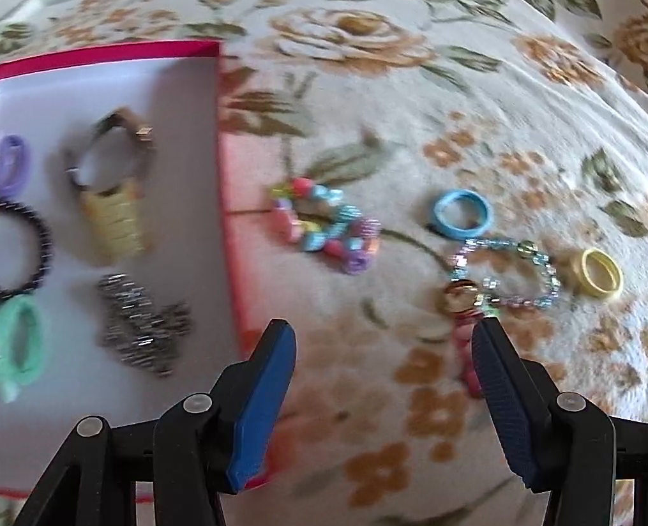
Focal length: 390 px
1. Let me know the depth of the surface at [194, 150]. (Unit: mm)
227
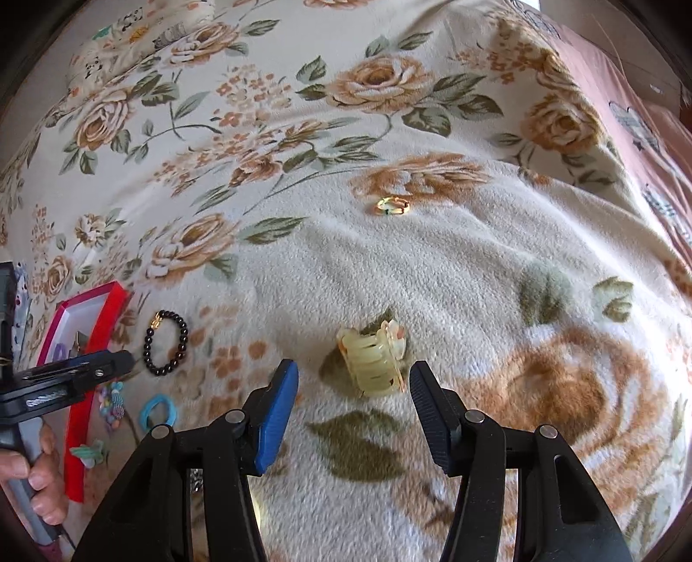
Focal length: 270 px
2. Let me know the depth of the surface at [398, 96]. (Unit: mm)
358
